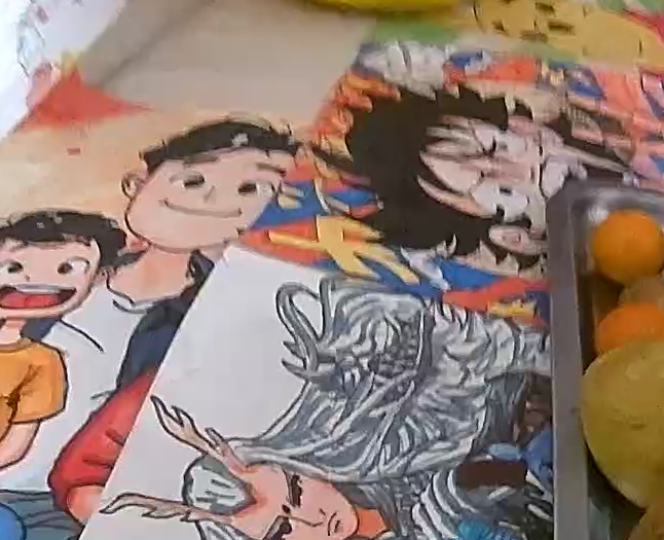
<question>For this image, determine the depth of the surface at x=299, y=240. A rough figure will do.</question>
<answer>about 33 cm</answer>
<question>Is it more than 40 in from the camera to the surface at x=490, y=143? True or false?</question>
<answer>false</answer>
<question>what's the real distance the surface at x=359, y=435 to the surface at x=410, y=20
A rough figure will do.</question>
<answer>about 40 cm</answer>
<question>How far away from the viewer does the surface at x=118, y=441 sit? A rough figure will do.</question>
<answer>about 24 cm</answer>
